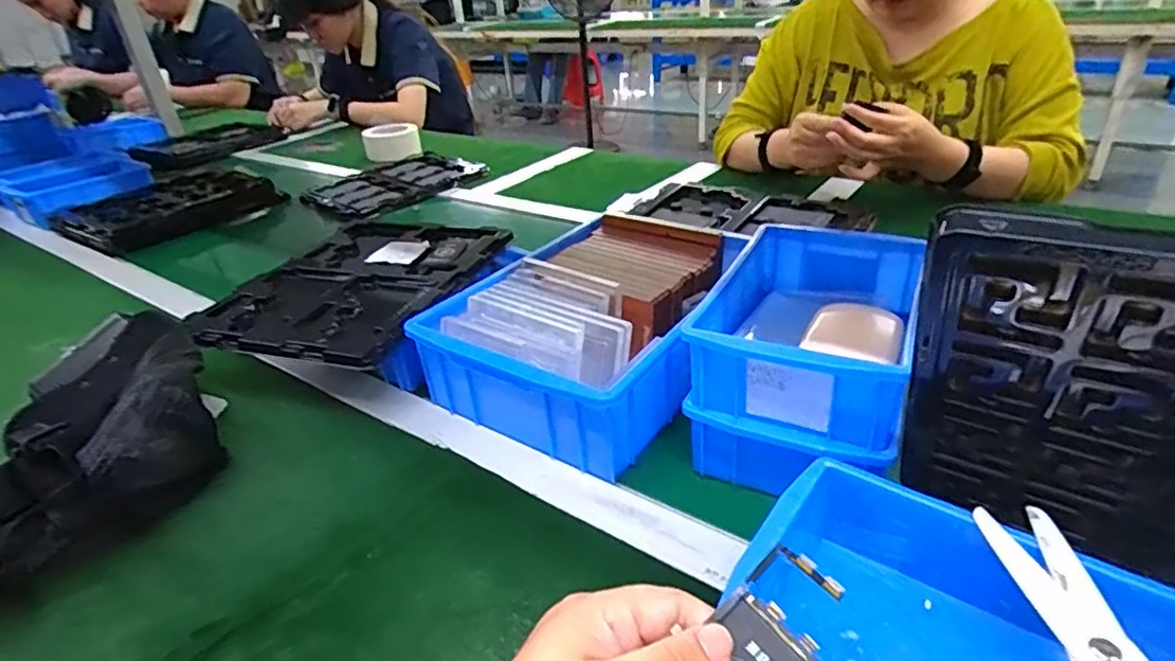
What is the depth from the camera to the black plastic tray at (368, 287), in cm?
65.1
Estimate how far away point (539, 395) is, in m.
0.528
